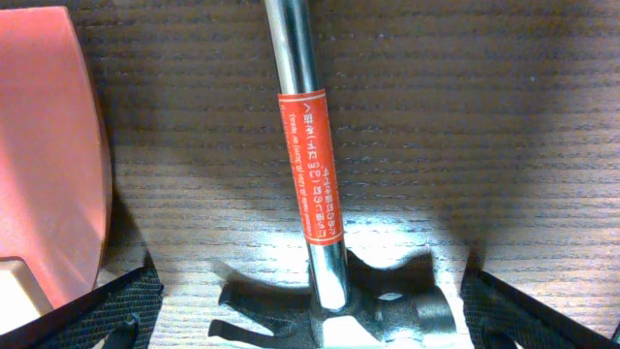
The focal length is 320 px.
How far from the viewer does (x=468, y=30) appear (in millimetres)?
68

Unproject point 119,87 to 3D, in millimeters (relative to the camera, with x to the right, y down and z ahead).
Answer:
(-45, -21, 73)

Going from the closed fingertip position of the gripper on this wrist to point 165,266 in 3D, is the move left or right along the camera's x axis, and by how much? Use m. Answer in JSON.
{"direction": "left", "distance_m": 0.043}

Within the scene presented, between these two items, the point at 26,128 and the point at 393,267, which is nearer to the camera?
the point at 26,128

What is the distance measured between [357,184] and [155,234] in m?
0.059

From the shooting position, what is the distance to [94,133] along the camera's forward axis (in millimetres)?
64

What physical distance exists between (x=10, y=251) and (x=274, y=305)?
0.228 feet

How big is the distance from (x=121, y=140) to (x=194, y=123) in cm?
2.0

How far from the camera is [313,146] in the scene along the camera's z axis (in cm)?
6.6

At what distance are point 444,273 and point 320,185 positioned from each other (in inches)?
2.10

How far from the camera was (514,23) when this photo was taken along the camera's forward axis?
6.8 centimetres

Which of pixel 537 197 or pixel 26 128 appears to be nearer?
pixel 26 128

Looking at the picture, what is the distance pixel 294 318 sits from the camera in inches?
3.83

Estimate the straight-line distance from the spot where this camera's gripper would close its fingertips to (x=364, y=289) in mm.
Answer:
17

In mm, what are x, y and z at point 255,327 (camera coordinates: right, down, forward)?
(-19, 50, 103)

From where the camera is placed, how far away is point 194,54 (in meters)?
0.071

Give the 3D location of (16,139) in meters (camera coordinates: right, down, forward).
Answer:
(-0.061, -0.007, 0.064)

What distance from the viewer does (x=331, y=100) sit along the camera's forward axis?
0.074 meters

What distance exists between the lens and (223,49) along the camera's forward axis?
7.0 centimetres

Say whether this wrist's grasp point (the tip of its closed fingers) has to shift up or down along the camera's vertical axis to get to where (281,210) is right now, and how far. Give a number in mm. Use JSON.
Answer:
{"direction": "up", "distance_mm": 24}

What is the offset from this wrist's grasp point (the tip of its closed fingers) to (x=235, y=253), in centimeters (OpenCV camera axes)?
(-2.1, -1.1, -0.3)

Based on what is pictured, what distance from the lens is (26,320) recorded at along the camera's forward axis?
0.081 meters

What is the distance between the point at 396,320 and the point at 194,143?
73 millimetres

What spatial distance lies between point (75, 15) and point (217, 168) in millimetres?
45

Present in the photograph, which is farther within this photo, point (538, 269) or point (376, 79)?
point (538, 269)
